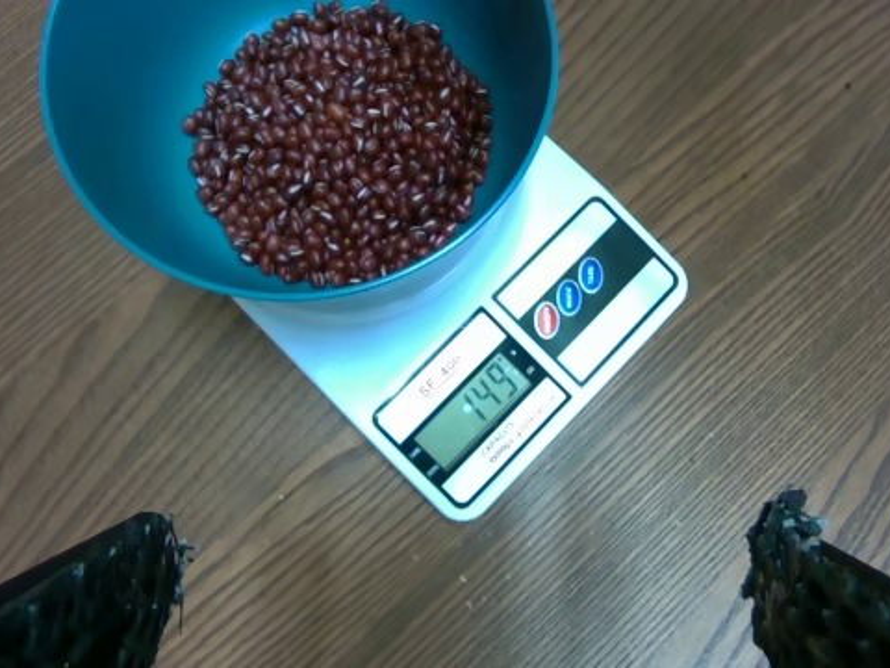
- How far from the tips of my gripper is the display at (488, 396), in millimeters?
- It's 164 mm.
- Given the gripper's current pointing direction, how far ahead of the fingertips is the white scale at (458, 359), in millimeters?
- Roughly 157 mm ahead of the tips.
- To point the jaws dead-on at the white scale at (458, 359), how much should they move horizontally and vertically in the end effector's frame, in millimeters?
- Move 5 mm to the left and 50 mm down.
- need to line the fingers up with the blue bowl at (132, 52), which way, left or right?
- Pretty sure it's left.
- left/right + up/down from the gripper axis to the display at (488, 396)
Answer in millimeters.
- The in-plane displacement from the gripper axis to the display at (488, 396) amounts to 8 mm to the right and 65 mm down.
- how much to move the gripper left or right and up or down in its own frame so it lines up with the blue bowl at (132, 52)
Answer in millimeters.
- To center the blue bowl at (132, 52) on the tool axis, the gripper moves 128 mm to the left and 69 mm up.
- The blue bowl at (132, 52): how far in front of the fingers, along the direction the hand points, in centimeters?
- The blue bowl at (132, 52) is 17.8 cm ahead.
